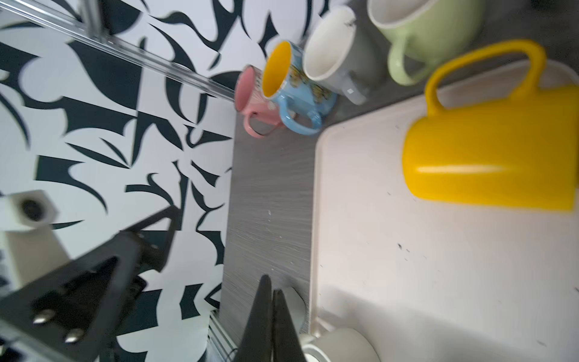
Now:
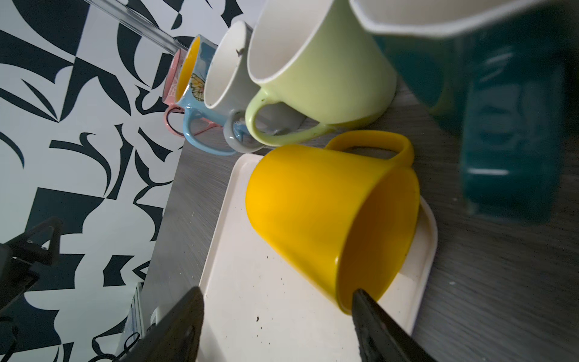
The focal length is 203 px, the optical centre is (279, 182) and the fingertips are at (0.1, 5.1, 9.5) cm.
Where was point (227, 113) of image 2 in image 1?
[342, 74]
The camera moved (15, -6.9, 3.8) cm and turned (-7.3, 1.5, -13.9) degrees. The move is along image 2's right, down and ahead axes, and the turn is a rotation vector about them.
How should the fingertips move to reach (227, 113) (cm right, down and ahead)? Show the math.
In image 1: (342, 74)
Lens distortion: small
Corrected for the turn = (342, 74) rotated by (7.3, -1.5, 13.9) degrees = (370, 59)
Shift in x = 370 - 227 = 143 px
Pixels from centre = 370 - 279 = 91 px
Depth = (focal length * move right - pixels from centre * move ahead) / shift = (203 * 15 - 91 * 3.8) / 143 = (3045 - 345.8) / 143 = 2699.2 / 143 = 18.9 cm
Right of the camera ≈ -4.7 cm
Down from the camera ≈ -6.0 cm
Offset = (right, down, depth) - fingertips = (-4.7, -6.0, 18.9) - (0.1, 5.1, 9.5) = (-4.8, -11.1, 9.4) cm
Would closing now pinch that exact spot? no
